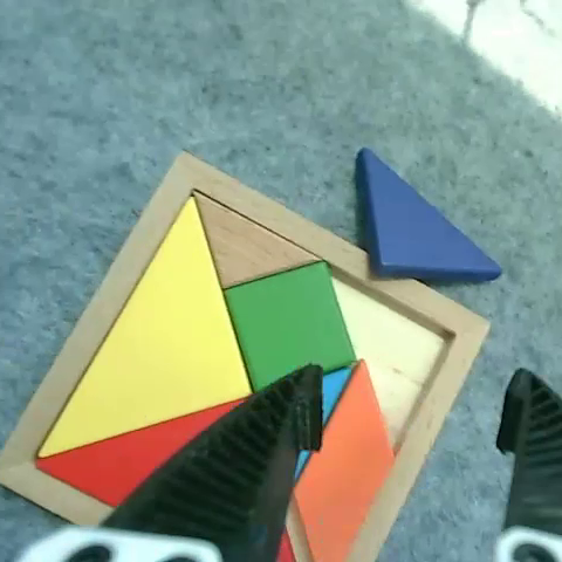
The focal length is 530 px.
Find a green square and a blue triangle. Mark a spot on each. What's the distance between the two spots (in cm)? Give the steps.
Green square: pixel (288, 322), depth ~ 17.5 cm
Blue triangle: pixel (413, 240), depth ~ 17.9 cm
Difference in the image plane ~ 5.0 cm
Depth difference = 17.9 - 17.5 = 0.4 cm
Total distance = sqrt(difference in the image plane**2 + depth difference**2) = sqrt(5.0**2 + 0.4**2) = 5.0 cm
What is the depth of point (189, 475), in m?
0.089
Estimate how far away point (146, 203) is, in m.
0.185
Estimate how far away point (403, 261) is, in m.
0.174
